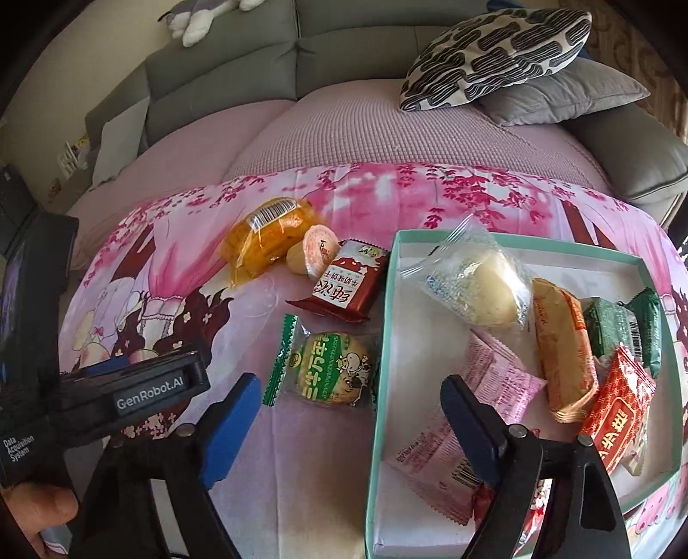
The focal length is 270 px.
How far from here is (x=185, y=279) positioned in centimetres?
25.2

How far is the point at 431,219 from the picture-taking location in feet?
0.776

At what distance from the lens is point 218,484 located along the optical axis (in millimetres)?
146

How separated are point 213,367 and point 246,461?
83mm

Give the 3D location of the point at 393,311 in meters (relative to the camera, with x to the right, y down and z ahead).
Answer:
(0.033, 0.006, 0.193)

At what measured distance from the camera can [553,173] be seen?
26.7 centimetres

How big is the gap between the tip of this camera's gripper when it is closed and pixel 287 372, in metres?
0.054

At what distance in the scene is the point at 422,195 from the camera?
255 mm

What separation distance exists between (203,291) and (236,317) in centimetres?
5.7

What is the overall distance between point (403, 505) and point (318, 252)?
7.65 inches

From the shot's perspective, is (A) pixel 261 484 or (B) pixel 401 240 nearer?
(A) pixel 261 484

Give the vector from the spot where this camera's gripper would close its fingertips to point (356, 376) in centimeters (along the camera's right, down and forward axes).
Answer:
(0.3, 0.8, 2.8)

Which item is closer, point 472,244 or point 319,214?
point 472,244

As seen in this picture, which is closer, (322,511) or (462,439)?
(462,439)

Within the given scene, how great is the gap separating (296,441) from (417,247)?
0.173 m

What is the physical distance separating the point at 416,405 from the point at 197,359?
0.132m

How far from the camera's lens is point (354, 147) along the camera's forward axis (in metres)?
0.345

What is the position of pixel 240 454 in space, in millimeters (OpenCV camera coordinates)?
(-79, 109, 157)

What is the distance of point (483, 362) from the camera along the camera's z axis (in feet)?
0.437

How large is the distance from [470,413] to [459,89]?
478mm

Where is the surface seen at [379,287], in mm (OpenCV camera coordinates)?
(23, -12, 197)

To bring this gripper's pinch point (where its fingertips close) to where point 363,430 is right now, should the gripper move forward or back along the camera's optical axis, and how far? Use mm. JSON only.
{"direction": "forward", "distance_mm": 28}

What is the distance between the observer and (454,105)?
338mm

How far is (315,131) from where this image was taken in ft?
1.249

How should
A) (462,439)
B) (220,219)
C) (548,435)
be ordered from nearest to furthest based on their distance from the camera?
(462,439) < (548,435) < (220,219)

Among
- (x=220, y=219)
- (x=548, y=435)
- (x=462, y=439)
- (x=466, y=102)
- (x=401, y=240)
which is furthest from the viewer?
(x=466, y=102)

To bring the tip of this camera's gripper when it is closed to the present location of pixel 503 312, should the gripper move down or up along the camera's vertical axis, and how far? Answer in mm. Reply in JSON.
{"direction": "up", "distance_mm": 31}
